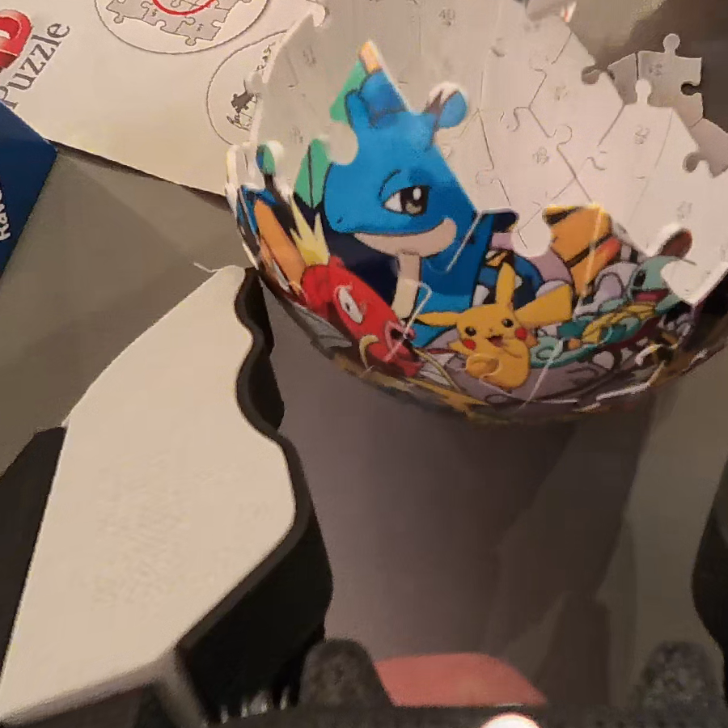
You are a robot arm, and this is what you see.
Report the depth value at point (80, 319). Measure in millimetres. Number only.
228
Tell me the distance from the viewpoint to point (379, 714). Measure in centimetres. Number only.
6
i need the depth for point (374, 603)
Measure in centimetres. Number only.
19
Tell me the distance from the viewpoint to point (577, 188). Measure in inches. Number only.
6
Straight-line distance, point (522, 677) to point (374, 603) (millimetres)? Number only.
44
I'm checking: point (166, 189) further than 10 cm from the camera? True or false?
True
